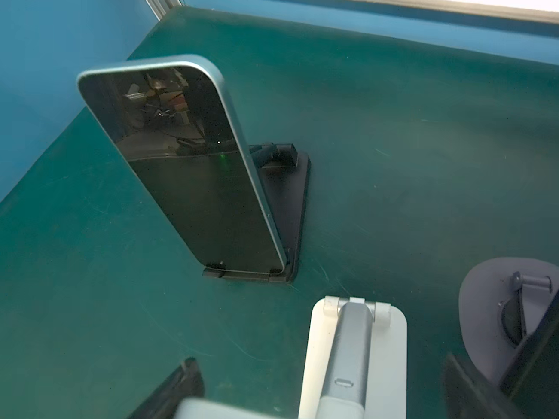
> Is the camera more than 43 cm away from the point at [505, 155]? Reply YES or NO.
NO
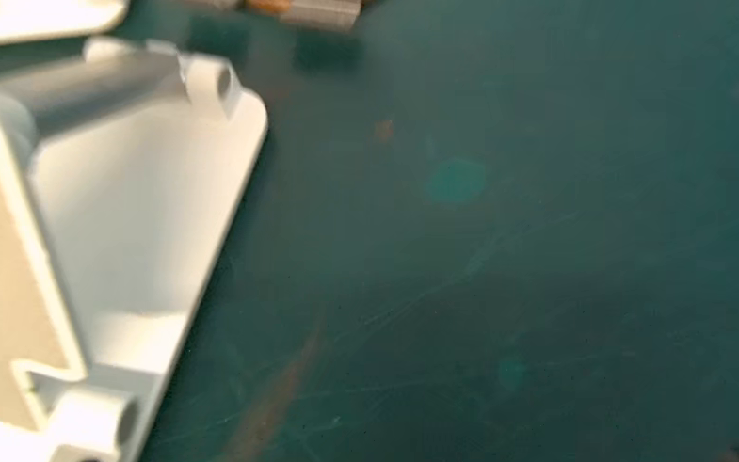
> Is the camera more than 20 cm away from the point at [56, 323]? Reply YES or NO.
NO
